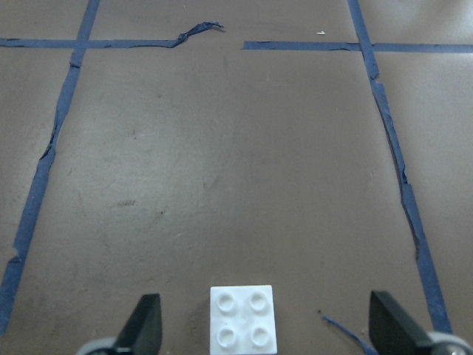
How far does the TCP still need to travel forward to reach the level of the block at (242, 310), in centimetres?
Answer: 0.9
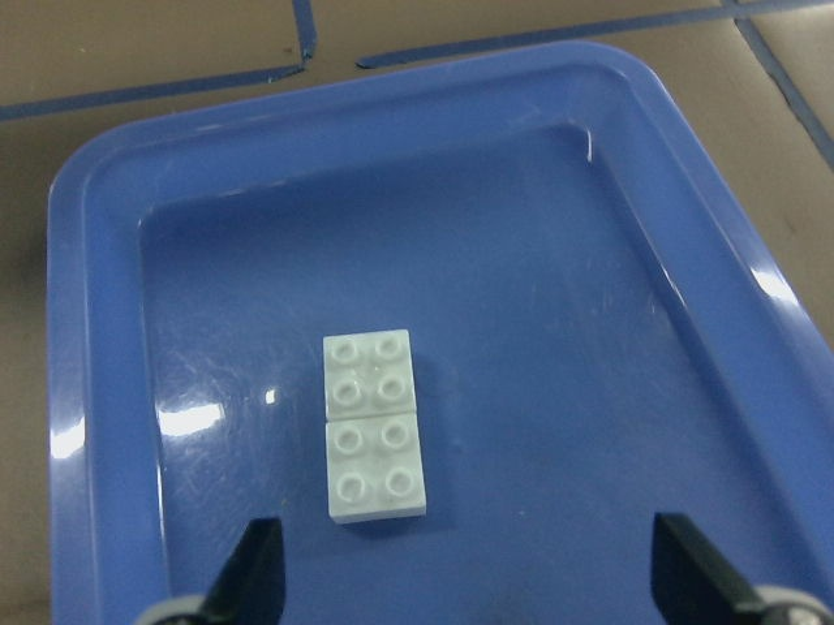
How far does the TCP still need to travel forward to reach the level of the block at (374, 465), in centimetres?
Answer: 4.8
